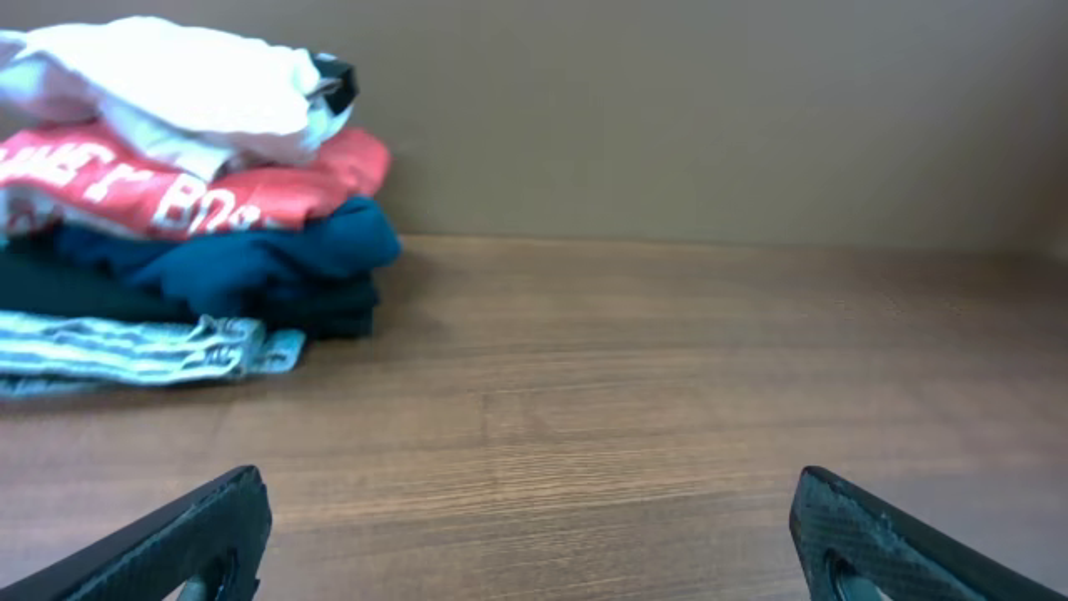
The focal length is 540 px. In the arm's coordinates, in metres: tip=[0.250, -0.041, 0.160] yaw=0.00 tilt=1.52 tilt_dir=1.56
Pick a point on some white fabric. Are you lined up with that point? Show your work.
White fabric: at (197, 90)
Spot straight below the gripper: below the image
Gap right in the image: about -0.208 m
Gap up in the image: about 0.281 m
Image right, in the arm's axes = (cos(yaw), sin(yaw)) = (cos(0.00), sin(0.00)) = (1.000, 0.000)
Image up, in the arm's axes = (-sin(yaw), cos(yaw)) = (0.000, 1.000)
Move = gap right * image right + gap up * image up = -0.208 * (1.000, 0.000) + 0.281 * (0.000, 1.000) = (-0.208, 0.281) m
Goal = tip + move = (0.250, -0.041) + (-0.208, 0.281) = (0.042, 0.240) m
Length of the move = sqrt((-0.208)^2 + 0.281^2) = 0.350 m
Lined up (within 0.02 m)? 0.350 >= 0.02, so no
